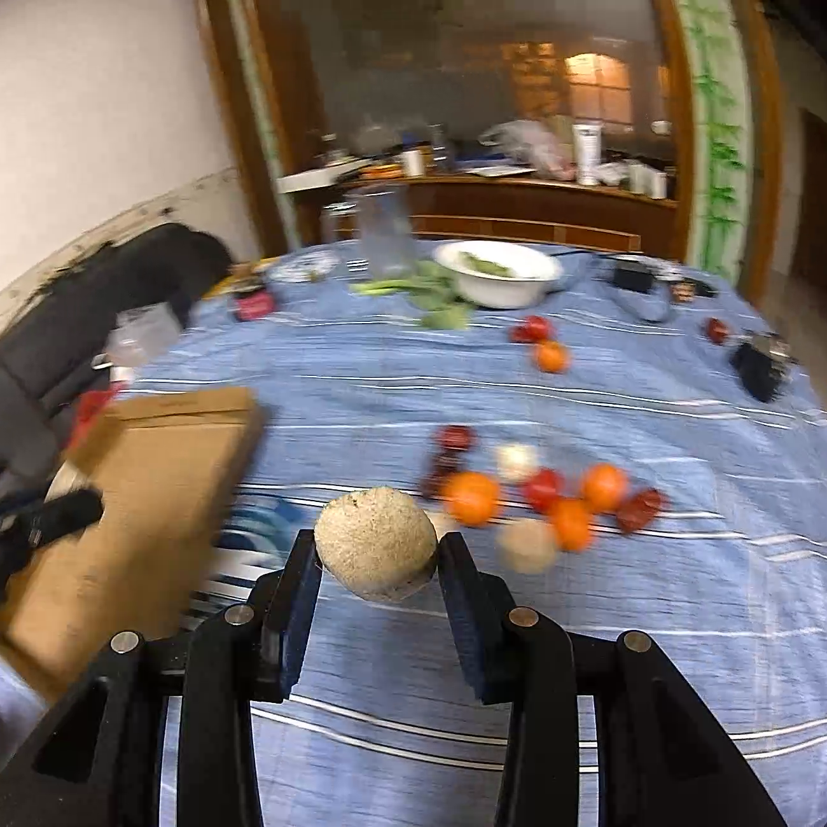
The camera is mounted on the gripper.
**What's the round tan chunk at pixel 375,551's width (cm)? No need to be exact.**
~3 centimetres

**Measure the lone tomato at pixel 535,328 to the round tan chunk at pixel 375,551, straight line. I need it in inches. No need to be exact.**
~14 inches

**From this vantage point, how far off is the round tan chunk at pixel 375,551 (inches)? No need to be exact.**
~4 inches

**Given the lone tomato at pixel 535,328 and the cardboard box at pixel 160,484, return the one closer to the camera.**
The cardboard box

